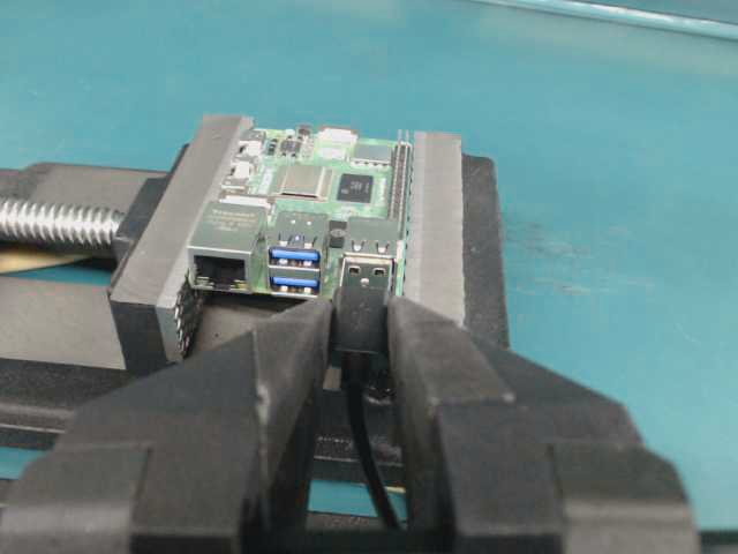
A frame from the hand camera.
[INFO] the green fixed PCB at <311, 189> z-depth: 23 cm
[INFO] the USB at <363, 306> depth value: 17 cm
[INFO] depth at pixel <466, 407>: 9 cm
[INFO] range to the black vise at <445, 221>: 23 cm
